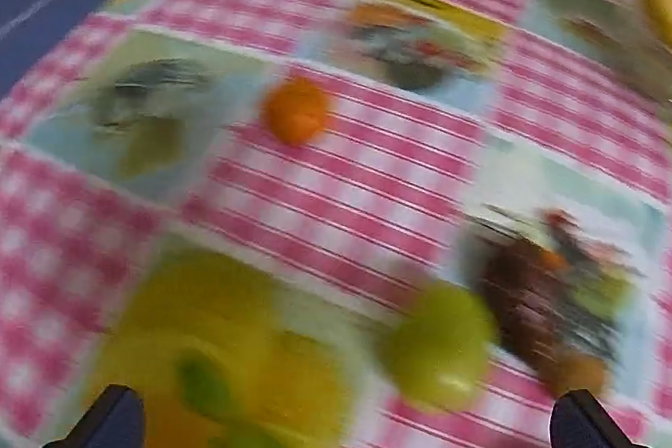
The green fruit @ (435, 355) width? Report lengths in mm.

Probably around 38 millimetres.

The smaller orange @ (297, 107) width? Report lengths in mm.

Probably around 33 millimetres.

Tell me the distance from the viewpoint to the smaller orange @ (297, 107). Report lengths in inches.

I'd say 8.9 inches.

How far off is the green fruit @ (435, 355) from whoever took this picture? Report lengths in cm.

Depth: 16.3 centimetres.

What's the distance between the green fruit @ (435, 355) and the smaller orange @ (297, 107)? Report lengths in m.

The distance is about 0.132 metres.

